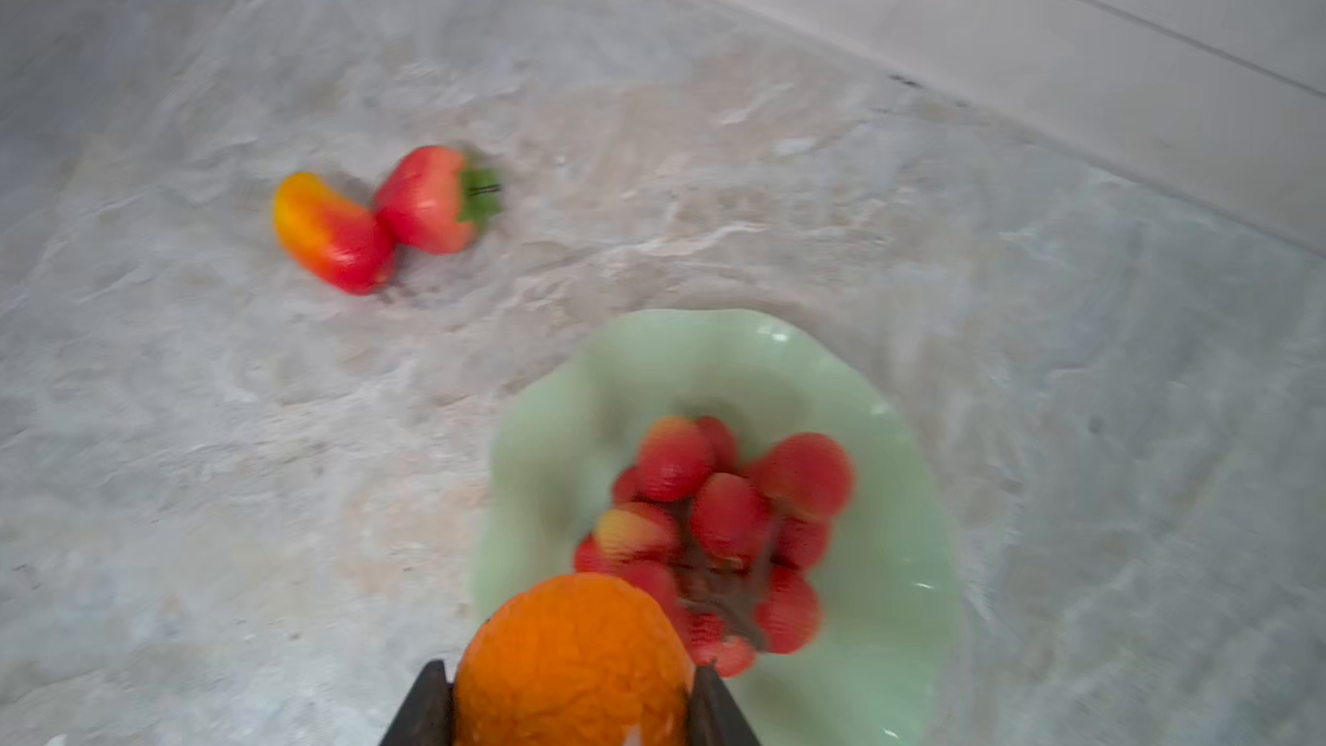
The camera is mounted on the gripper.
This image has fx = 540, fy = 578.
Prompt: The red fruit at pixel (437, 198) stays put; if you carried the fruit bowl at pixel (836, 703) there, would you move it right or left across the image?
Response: left

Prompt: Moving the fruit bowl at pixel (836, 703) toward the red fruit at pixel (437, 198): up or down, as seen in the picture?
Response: up

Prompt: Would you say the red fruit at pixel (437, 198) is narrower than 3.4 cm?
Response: no

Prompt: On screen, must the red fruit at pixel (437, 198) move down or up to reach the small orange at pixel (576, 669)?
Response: down

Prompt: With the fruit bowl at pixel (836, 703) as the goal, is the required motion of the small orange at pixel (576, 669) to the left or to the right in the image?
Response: right

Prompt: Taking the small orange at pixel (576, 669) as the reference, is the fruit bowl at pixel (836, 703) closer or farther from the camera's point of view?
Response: farther

